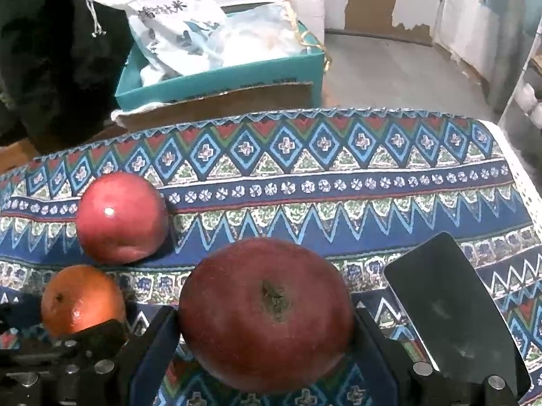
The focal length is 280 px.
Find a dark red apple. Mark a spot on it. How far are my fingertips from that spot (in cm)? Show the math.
Where the fingertips would meet: pixel (265, 317), depth ≈ 12.9 cm
Dark red apple: pixel (266, 314), depth ≈ 9.2 cm
Ahead = object depth - fingertip depth = 9.2 - 12.9 = -3.7 cm
Right of the fingertips ≈ 0.0 cm
Down from the fingertips ≈ -1.2 cm
Distance = sqrt(ahead^2 + right^2 + down^2) = sqrt((-3.7)^2 + 0.0^2 + (-1.2)^2) = 3.9 cm
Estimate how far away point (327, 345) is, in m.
0.095
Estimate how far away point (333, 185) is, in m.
0.229
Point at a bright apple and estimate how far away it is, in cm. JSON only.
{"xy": [122, 218], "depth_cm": 16.2}
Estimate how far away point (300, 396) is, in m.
0.160
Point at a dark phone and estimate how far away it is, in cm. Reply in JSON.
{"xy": [456, 310], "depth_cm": 16.4}
